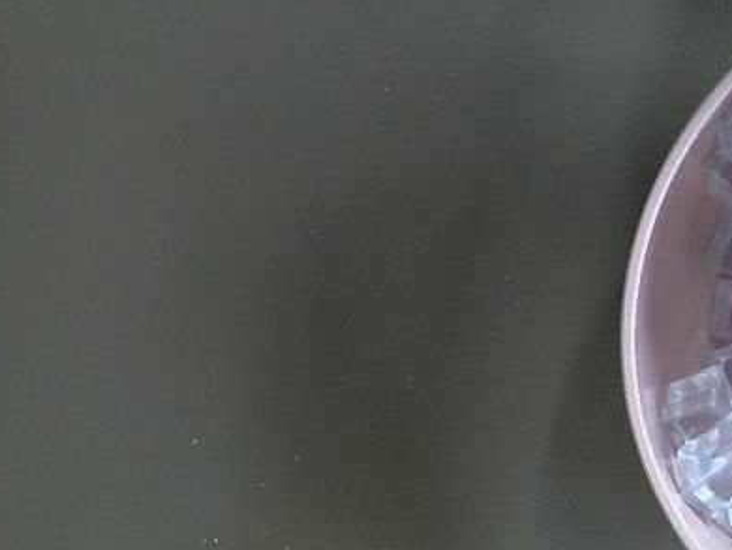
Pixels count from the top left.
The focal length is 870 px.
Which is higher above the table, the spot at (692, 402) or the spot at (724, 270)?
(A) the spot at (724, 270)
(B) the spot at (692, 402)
(B) the spot at (692, 402)
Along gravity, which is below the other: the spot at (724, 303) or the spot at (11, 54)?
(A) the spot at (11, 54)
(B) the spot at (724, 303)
(A) the spot at (11, 54)
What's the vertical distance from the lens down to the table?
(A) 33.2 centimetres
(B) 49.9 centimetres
(A) 33.2 centimetres
